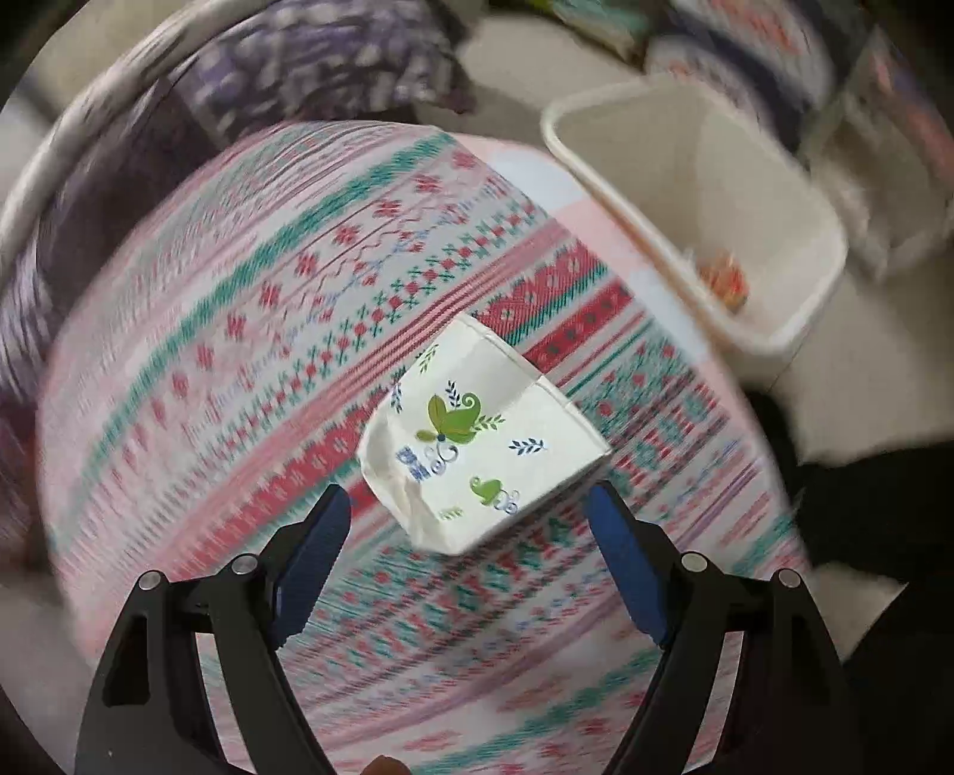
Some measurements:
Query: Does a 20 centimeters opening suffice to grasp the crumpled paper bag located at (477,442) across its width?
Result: Yes
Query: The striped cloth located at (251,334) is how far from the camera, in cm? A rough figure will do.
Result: 18 centimeters.
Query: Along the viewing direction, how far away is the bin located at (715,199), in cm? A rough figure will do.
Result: Somewhere near 29 centimeters.
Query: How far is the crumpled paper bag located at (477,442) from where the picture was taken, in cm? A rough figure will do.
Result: It's roughly 14 centimeters from the lens.
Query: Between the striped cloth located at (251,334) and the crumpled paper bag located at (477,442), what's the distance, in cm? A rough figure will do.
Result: Approximately 15 centimeters.
